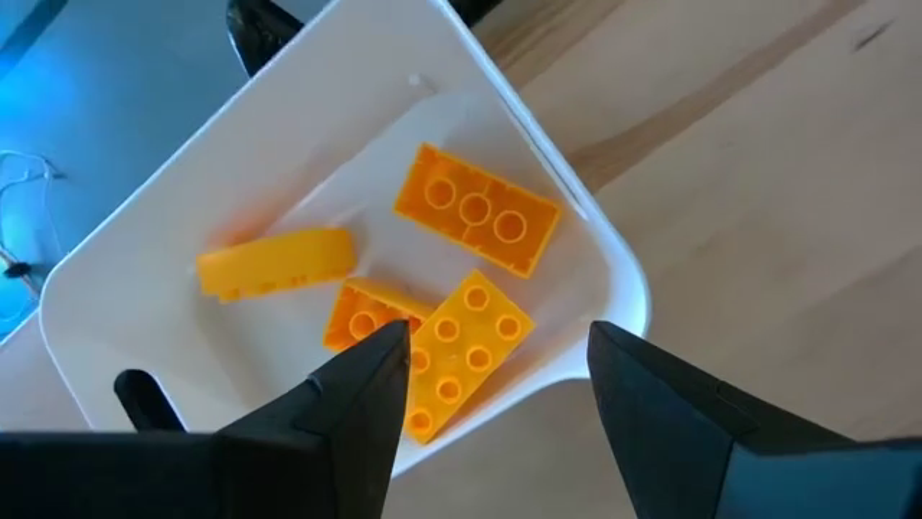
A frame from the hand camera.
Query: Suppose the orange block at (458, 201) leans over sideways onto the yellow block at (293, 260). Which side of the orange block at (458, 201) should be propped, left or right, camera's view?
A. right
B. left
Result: B. left
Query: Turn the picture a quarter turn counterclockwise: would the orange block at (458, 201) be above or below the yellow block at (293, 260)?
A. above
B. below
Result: A. above
